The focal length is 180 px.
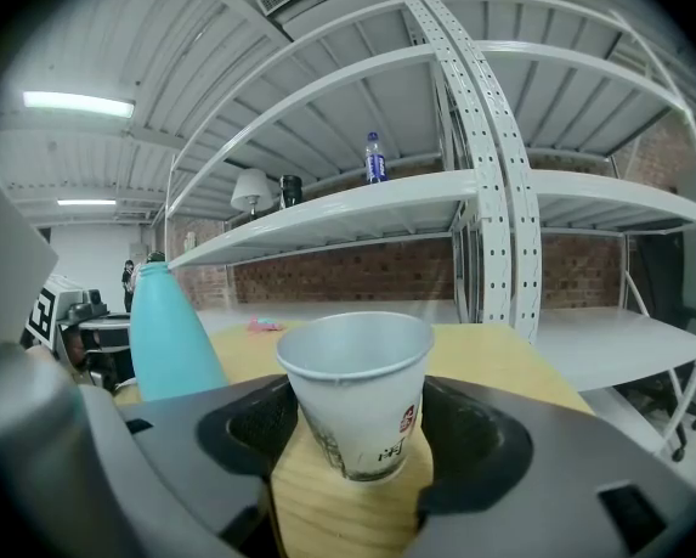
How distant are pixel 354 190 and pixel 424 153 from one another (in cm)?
73.4

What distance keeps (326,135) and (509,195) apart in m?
0.757

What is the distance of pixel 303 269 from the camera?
1307mm

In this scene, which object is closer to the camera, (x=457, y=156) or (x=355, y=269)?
(x=457, y=156)

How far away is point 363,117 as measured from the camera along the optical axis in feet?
1.922

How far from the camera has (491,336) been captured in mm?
236

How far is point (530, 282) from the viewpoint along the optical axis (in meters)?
0.248

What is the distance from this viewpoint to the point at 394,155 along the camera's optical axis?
840mm

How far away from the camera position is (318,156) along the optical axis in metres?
0.834

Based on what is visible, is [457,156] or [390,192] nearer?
[390,192]

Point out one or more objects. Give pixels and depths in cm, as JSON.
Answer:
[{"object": "paper cup", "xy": [355, 387], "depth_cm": 5.6}]

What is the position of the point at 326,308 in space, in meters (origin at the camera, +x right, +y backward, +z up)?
(-0.124, -1.024, -0.164)

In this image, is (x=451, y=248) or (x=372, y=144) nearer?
(x=372, y=144)

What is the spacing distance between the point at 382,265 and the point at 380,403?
39.69 inches

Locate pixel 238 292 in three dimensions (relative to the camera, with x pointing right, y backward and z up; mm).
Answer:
(-1109, -1725, -129)

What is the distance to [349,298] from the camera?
3.801ft

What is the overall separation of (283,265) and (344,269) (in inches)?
21.10

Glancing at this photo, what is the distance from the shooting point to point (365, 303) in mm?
1042
